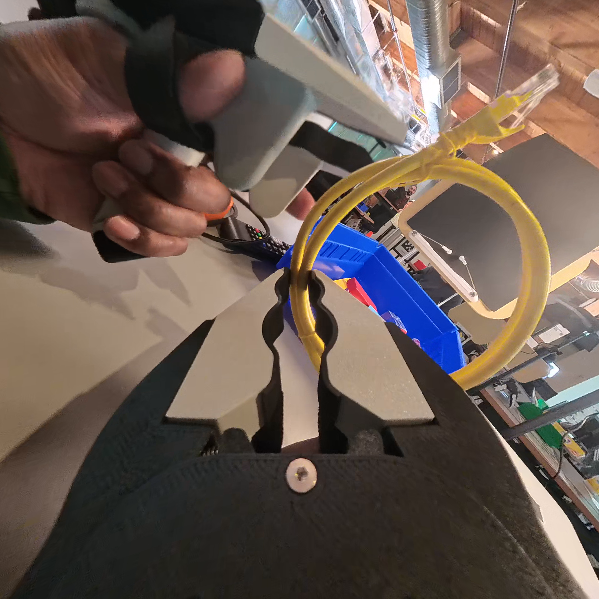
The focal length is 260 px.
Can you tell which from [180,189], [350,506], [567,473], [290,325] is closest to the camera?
[350,506]

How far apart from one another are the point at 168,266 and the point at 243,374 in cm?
18.1

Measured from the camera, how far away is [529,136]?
4.129 meters

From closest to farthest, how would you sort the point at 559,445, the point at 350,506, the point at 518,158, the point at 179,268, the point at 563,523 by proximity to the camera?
the point at 350,506 < the point at 179,268 < the point at 563,523 < the point at 518,158 < the point at 559,445

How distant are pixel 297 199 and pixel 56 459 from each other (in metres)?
0.178

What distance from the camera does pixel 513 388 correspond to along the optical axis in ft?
5.484

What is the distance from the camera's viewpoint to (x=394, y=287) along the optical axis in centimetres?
50.5

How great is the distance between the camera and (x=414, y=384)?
0.074 metres

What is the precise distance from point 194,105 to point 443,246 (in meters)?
0.627

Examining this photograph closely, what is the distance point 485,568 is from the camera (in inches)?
1.61

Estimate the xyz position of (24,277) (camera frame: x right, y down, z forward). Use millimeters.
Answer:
(-147, -12, 142)

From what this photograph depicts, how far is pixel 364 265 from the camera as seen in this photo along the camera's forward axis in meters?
0.529

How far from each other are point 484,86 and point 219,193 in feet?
17.724

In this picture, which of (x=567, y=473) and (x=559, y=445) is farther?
(x=559, y=445)

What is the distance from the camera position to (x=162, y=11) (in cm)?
9.2

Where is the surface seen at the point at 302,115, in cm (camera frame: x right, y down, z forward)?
(0.1, -7.2, 10.1)

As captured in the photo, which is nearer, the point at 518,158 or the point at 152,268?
the point at 152,268

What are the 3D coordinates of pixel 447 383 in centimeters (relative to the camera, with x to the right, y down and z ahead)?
(4.2, 2.3, 7.4)

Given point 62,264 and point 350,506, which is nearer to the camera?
point 350,506

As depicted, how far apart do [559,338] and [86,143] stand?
5197mm

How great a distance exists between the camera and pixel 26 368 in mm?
120

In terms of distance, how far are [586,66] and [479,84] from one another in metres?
1.724

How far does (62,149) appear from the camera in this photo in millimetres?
126
